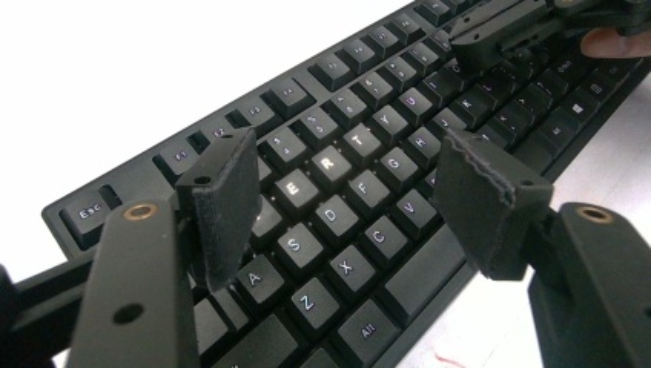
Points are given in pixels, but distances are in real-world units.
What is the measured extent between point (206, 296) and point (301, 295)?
0.033m

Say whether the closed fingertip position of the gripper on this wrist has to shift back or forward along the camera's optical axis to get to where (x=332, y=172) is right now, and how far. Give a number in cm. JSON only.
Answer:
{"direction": "forward", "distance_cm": 3.3}

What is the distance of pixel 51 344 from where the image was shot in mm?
61

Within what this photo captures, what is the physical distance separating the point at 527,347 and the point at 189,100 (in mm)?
195

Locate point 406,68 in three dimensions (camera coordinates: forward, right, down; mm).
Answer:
(173, 42, -60)

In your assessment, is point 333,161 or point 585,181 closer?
point 333,161

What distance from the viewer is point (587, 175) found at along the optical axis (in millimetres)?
183

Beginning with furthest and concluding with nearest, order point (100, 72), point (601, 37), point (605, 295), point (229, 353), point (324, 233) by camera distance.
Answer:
1. point (100, 72)
2. point (601, 37)
3. point (324, 233)
4. point (229, 353)
5. point (605, 295)

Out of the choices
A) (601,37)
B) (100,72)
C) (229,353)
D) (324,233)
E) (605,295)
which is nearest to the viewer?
(605,295)

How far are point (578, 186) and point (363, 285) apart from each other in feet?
0.459

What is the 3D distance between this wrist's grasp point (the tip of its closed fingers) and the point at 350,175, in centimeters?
3.7

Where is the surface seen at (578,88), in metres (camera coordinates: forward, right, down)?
(0.186, 0.142, -0.054)

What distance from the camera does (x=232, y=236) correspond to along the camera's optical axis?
8.7 centimetres

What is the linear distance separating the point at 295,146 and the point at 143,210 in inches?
3.03

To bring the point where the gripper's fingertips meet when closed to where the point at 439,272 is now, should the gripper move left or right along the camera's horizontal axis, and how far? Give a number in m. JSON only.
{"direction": "right", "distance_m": 0.040}

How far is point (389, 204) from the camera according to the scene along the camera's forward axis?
14.3 cm

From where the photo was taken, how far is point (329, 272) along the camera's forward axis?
0.410ft

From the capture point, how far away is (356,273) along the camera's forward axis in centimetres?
12.4

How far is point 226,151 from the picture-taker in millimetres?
92

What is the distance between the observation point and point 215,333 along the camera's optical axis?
0.110 meters

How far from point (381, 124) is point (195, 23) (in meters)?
0.133

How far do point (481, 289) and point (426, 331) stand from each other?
33mm

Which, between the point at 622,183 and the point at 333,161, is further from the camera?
the point at 622,183

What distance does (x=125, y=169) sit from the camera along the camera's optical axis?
13.4cm

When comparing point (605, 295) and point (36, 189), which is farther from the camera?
point (36, 189)

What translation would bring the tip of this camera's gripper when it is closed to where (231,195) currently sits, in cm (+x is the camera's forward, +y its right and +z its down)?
(-2.3, -2.9, 0.8)

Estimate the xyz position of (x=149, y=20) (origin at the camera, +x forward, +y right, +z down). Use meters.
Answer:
(0.197, -0.105, -0.097)
